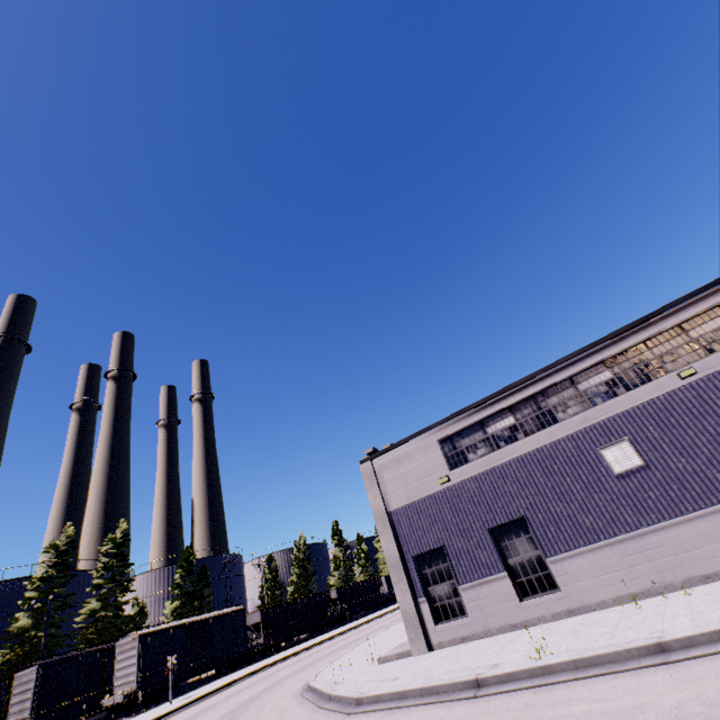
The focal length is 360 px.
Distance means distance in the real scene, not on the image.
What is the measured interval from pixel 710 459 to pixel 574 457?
369 centimetres

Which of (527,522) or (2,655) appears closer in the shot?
(527,522)

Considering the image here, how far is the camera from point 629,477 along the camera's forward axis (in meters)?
12.2

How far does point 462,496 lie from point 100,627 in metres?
41.9

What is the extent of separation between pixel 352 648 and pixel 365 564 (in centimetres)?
5850

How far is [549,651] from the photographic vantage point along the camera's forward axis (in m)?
8.76

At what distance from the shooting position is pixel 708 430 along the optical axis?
11.5 metres

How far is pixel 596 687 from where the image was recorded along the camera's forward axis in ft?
23.3

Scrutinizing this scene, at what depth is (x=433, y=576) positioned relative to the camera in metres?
14.8

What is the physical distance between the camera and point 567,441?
13539mm

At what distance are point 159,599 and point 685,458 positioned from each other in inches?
2400

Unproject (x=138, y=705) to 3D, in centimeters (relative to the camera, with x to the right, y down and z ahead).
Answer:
(-1604, 2510, 2612)

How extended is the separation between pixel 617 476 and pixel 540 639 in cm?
580

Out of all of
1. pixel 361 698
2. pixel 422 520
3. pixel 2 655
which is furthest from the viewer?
pixel 2 655

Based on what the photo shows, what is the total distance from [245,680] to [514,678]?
27.1 meters

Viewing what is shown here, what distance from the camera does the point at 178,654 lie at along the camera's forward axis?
99.7ft

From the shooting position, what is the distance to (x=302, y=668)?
22922 millimetres

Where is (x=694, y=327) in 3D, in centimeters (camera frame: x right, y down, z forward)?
(1174, -113, 1263)

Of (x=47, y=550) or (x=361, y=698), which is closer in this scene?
(x=361, y=698)

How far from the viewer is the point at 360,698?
10867 mm

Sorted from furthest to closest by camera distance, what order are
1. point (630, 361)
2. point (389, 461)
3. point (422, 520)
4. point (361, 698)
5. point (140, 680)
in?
1. point (140, 680)
2. point (389, 461)
3. point (422, 520)
4. point (630, 361)
5. point (361, 698)

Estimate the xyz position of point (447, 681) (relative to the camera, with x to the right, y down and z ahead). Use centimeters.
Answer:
(230, 848, 950)
